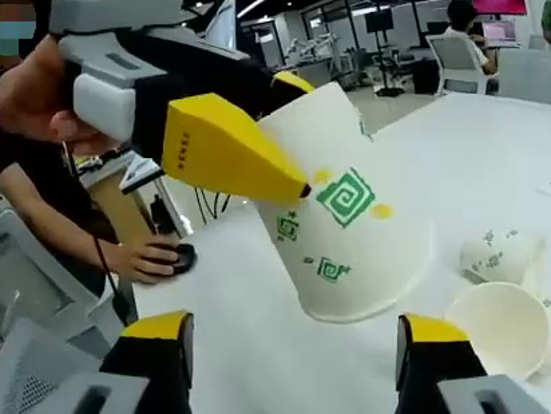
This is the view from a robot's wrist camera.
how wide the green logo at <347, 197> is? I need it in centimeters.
1.6cm.
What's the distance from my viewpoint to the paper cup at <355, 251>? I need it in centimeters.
9.4cm.
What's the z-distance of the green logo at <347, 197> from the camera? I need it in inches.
3.7in.
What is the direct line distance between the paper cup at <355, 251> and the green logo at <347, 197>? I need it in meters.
0.019m.
